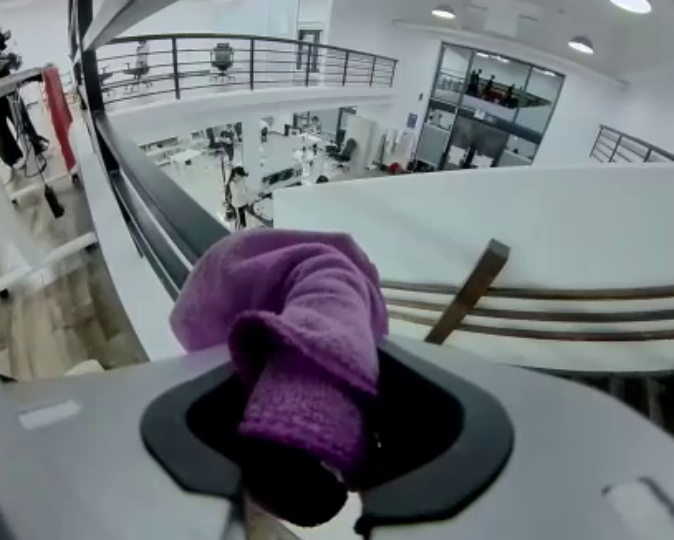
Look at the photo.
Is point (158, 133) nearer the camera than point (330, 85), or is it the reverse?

point (158, 133)

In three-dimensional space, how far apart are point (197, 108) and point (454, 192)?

3.25 m

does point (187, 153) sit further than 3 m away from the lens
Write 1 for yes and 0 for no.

1

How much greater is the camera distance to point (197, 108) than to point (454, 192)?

1.11 m

